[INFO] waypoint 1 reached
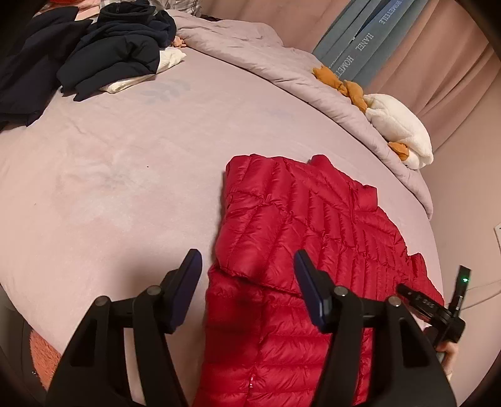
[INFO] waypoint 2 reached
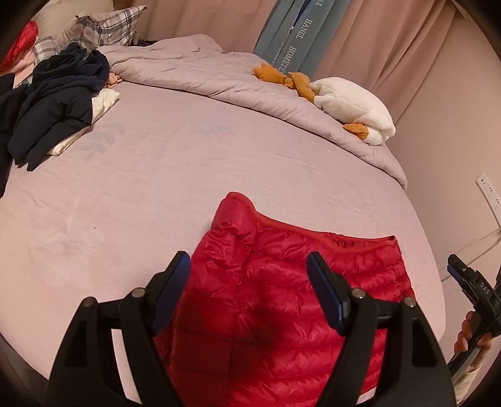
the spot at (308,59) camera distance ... 99 centimeters
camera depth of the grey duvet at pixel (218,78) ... 58 centimeters
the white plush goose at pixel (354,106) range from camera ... 67 centimeters
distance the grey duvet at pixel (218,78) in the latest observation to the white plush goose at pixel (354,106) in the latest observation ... 57 centimeters
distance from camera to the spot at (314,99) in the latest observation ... 72 centimeters
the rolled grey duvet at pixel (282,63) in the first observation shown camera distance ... 60 centimeters
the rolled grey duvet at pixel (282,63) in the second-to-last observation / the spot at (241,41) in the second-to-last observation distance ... 19 centimeters
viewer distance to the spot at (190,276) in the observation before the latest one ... 9 centimeters
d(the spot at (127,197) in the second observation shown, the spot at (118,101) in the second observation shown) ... 39 centimeters
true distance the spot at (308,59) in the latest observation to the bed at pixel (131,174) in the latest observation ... 131 centimeters
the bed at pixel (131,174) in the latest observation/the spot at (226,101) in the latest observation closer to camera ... The bed at pixel (131,174) in the latest observation
